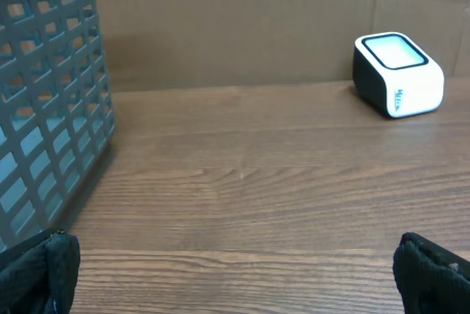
I need to line up with the grey plastic basket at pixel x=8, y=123. How far sideways?
a: 0.157m to the left
b: 0.157m to the right
Answer:
a: 0.157m to the left
